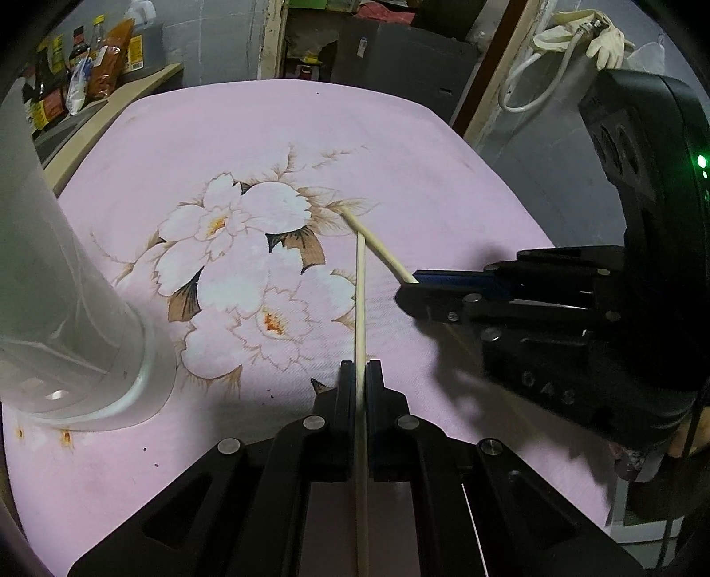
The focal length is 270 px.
| pixel (329, 222) depth estimate | 16.1 cm |
| direct distance pixel (256, 380)–pixel (502, 255) | 18.1 cm |
| distance pixel (329, 222) to pixel (207, 405) | 12.1 cm |
| pixel (209, 147) range from camera | 17.5 cm |
| closest between pixel (256, 380) and pixel (502, 255) | Pixel (256, 380) |
| pixel (156, 361) range from camera | 8.8 cm |
| pixel (207, 405) camera distance | 9.5 cm |
| line length pixel (209, 147) to pixel (156, 361) | 17.9 cm |
